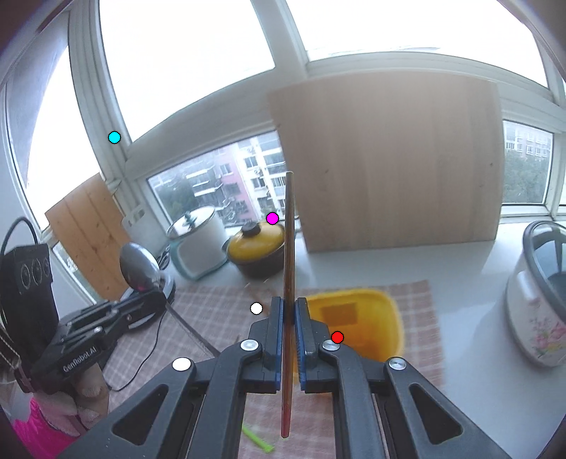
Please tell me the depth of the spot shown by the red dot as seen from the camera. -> It's about 31.9 cm away.
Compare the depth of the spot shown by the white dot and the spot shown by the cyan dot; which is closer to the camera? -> The spot shown by the white dot, by the look of it.
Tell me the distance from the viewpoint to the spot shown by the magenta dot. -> That's 72.0 cm.
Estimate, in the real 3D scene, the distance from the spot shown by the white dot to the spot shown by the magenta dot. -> roughly 34.2 cm
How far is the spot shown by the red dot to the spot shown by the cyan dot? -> About 93.9 cm, straight-line.
